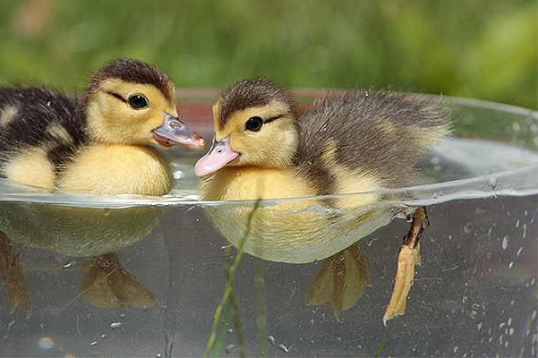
How far from the camera would you say the duckling located at (311, 165) is?
Answer:
65.0 centimetres
